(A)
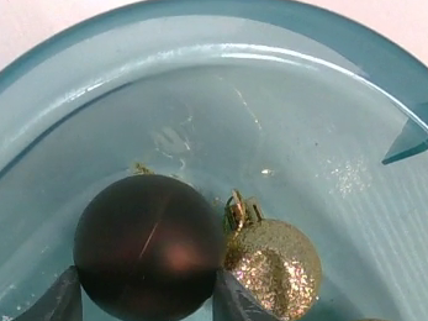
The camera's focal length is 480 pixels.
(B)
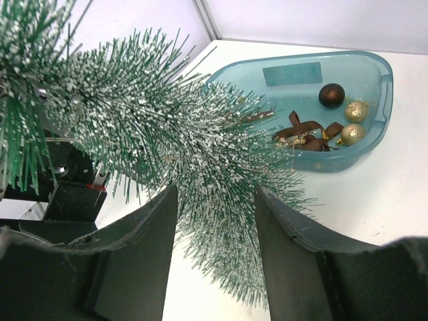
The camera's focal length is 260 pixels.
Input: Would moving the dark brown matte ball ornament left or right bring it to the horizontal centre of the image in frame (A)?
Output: Right.
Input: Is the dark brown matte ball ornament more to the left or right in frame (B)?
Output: Right.
